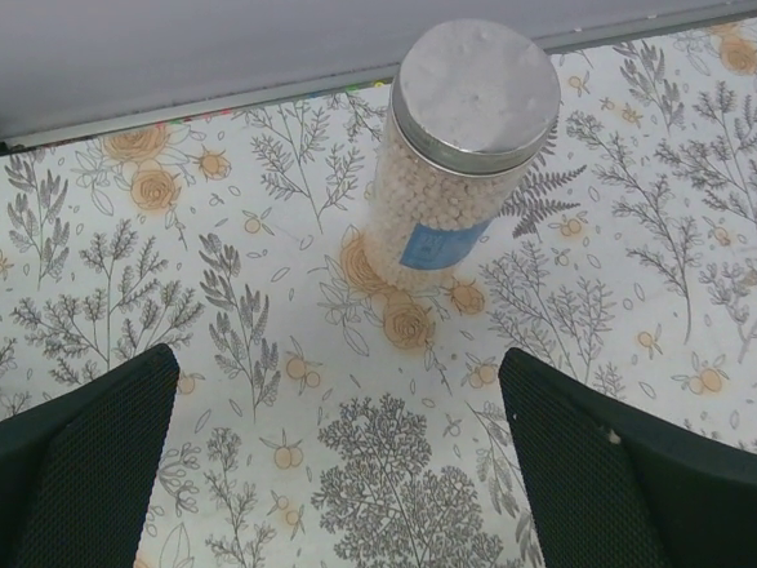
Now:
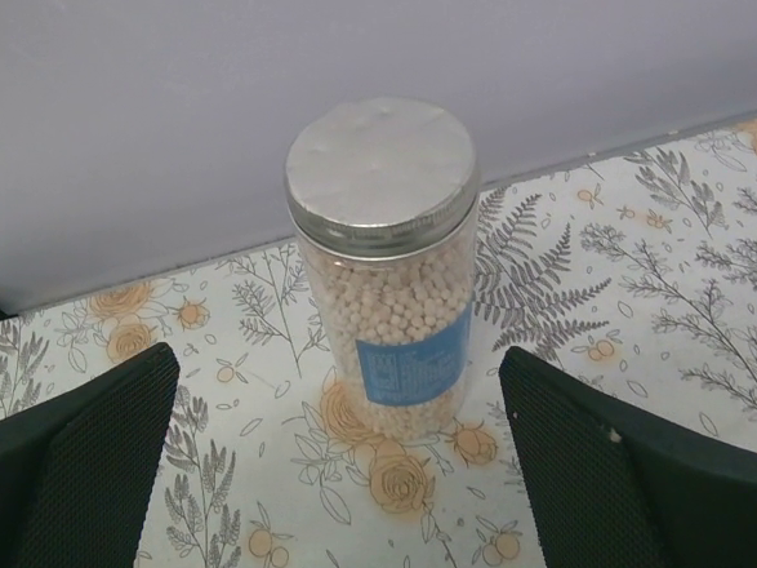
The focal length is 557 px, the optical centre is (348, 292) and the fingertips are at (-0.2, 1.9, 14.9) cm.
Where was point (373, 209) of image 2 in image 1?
[479, 138]
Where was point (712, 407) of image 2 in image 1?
[644, 279]
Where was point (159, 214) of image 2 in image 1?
[166, 53]
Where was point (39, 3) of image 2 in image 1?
out of view
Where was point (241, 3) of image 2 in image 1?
out of view
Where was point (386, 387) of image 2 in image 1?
[422, 257]
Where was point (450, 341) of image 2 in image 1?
[483, 227]
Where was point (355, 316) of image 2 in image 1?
[421, 206]
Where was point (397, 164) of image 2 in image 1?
[496, 96]
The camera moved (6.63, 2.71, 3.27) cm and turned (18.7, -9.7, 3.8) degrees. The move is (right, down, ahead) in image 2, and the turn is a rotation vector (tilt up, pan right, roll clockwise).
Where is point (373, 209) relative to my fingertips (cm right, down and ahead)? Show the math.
Match in image 1: (479, 138)
Lens distortion: small
Corrected for the turn = (479, 138) rotated by (-18.7, 9.7, -3.8) degrees = (572, 309)
Disparity in x = 572 - 373 = 199 px
Pixels from centre = 572 - 348 = 224 px
Depth = (focal length × move right - pixels from centre × move ahead) / disparity = (557 × 6.63 - 224 × 3.27) / 199 = (3692.91 - 732.48) / 199 = 2960.43 / 199 = 14.9 cm
Right of the camera = (x - centre x) × depth / focal length = (373 - 348) × 14.9 / 557 = 0.7 cm
Down from the camera = (y - centre y) × depth / focal length = (209 - 292) × 14.9 / 557 = -2.2 cm
From the fingertips = (right, down, depth) - fingertips = (0.7, -2.2, 14.9) - (-0.2, 1.9, 14.9) = (0.9, -4.1, 0.0) cm
Between the fingers? no
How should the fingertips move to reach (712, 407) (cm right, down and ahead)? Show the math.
Match in image 1: (644, 279)
Lens distortion: small
Corrected for the turn = (644, 279) rotated by (-18.7, 9.7, -3.8) degrees = (801, 449)
Disparity in x = 801 - 712 = 89 px
Pixels from centre = 801 - 348 = 453 px
Depth = (focal length × move right - pixels from centre × move ahead) / disparity = (557 × 6.63 - 453 × 3.27) / 89 = (3692.91 - 1481.31) / 89 = 2211.6 / 89 = 24.8 cm
Right of the camera ≈ 16.4 cm
Down from the camera ≈ 5.2 cm
From the fingertips = (right, down, depth) - fingertips = (16.4, 5.2, 24.8) - (-0.2, 1.9, 14.9) = (16.6, 3.3, 9.9) cm
Between the fingers? no
